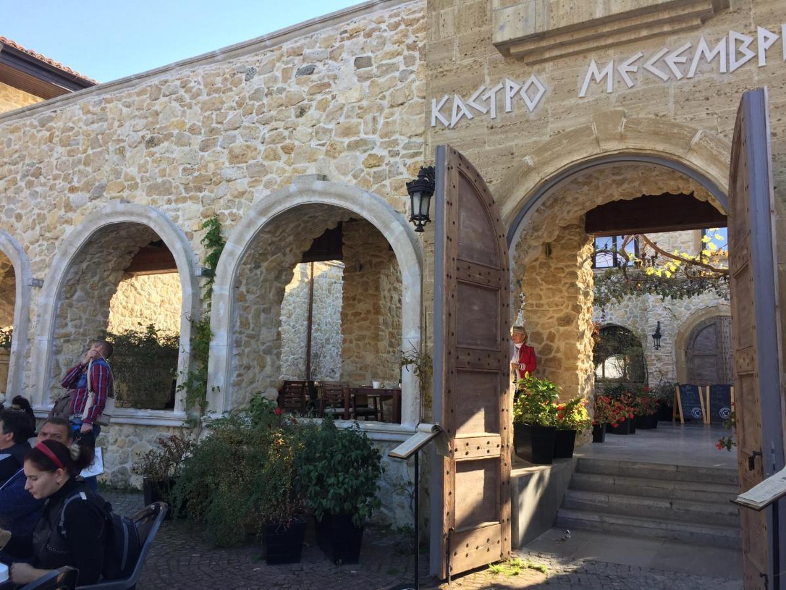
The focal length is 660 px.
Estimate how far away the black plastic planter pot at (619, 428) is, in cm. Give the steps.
Endpoints: (606, 427), (631, 427)
Physical size ≈ 36.0 cm
Apparent size = 631 − 606 = 25 px
Distance = focal length × physical size / apparent size = 660 × 36.0 / 25 = 950.4 cm
